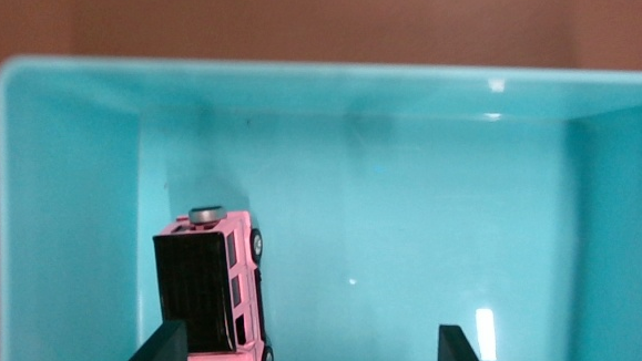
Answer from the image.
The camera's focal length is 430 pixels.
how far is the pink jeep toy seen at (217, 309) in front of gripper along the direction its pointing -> 6 cm
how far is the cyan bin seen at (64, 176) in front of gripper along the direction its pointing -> 6 cm
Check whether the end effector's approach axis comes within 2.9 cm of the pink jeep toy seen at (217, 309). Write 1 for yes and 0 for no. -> 0
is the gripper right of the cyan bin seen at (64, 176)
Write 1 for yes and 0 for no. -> 1
